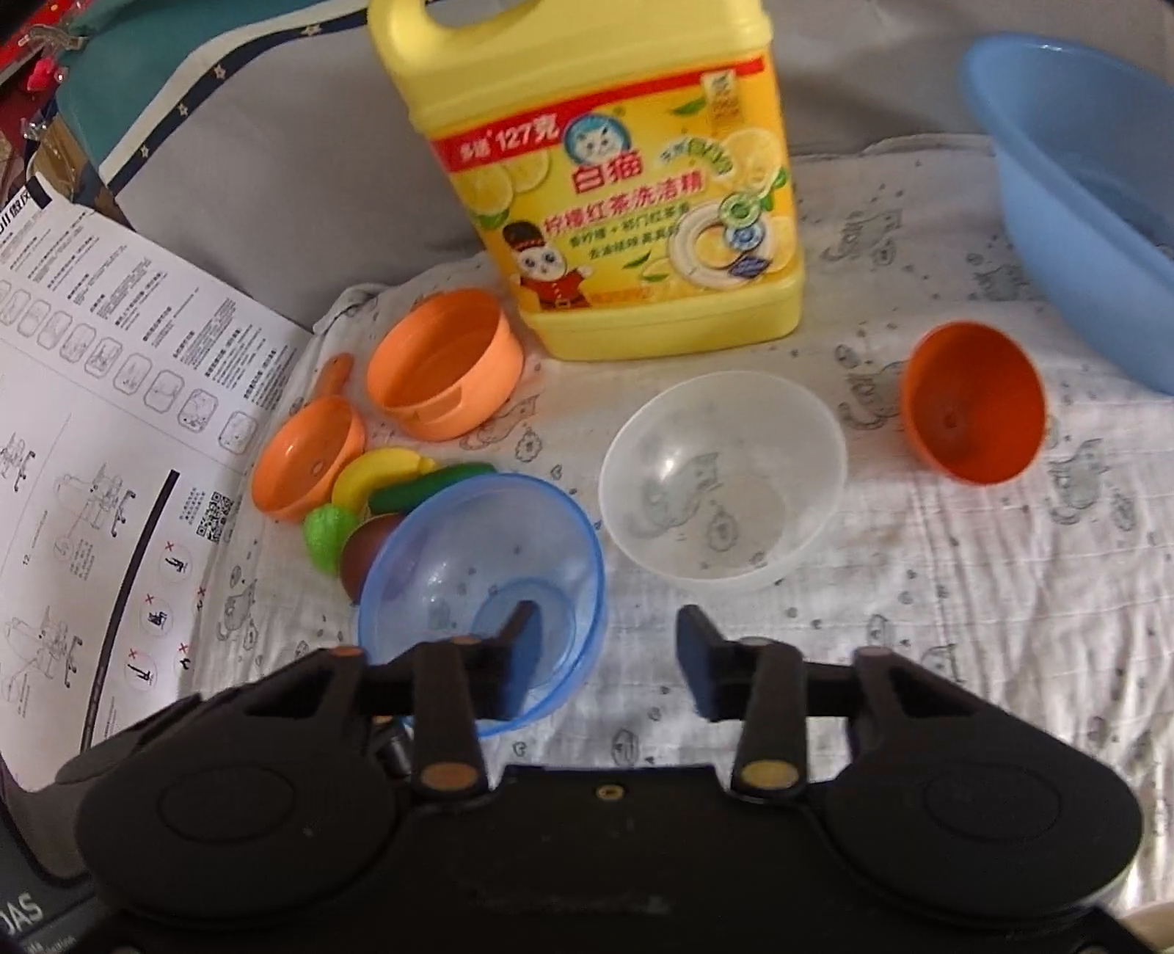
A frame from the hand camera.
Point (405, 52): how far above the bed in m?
0.183 m.
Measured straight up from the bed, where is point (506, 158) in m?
0.124 m.
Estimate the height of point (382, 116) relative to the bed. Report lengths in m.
0.126 m.
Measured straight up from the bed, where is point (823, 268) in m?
0.000 m.
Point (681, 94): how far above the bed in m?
0.132 m.
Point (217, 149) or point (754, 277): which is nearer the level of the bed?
Point (754, 277).
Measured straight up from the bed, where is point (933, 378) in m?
0.028 m.
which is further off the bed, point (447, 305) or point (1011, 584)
Point (447, 305).
